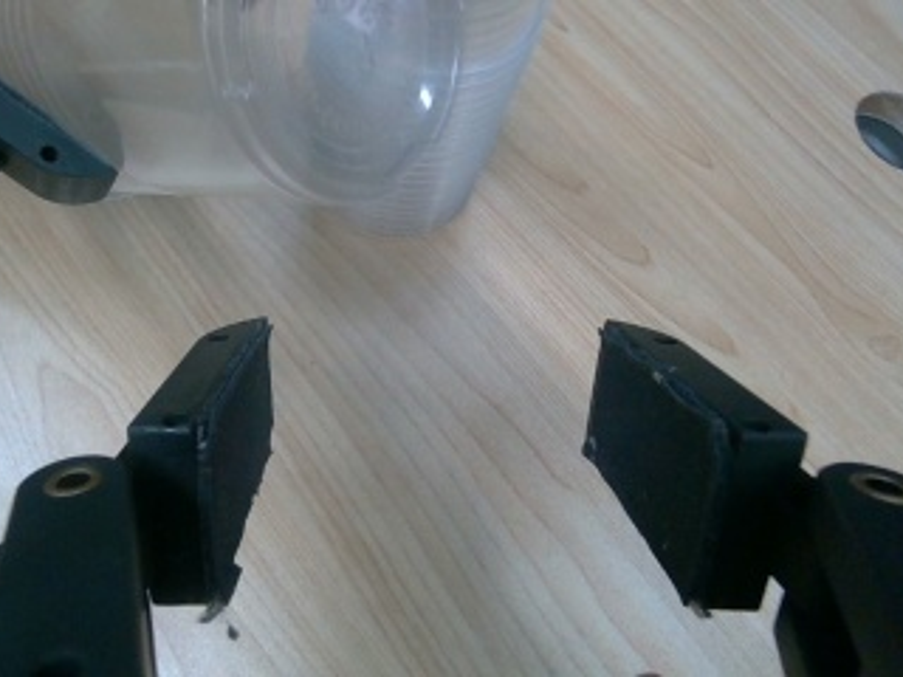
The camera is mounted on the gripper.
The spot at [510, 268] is 0.0 cm above the table.
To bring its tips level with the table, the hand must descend 11.4 cm.
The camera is 22.0 cm above the table.
